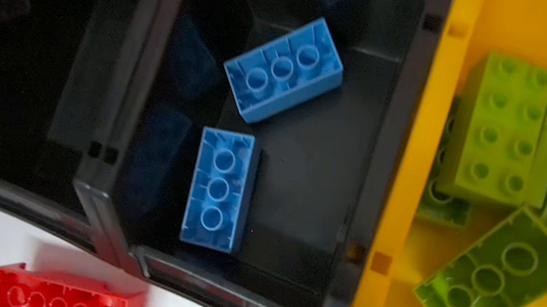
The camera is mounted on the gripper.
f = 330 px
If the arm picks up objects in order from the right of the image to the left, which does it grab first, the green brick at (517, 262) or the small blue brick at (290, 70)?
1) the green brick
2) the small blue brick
1)

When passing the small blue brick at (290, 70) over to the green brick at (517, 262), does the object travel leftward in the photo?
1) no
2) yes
1)

